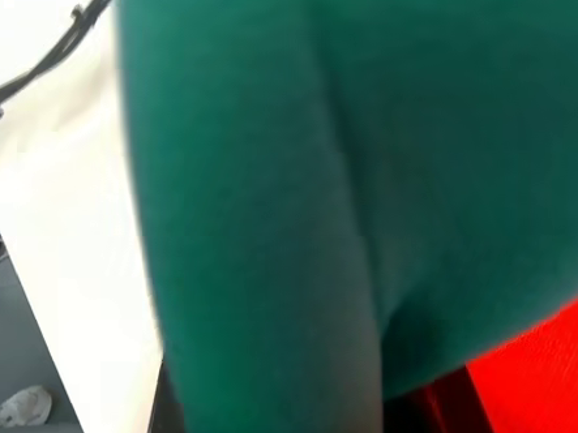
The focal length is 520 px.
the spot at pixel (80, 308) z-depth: 0.261m
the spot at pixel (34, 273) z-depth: 0.286m
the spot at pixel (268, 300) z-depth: 0.052m
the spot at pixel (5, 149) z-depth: 0.381m
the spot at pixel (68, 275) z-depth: 0.279m
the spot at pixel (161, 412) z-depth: 0.060m
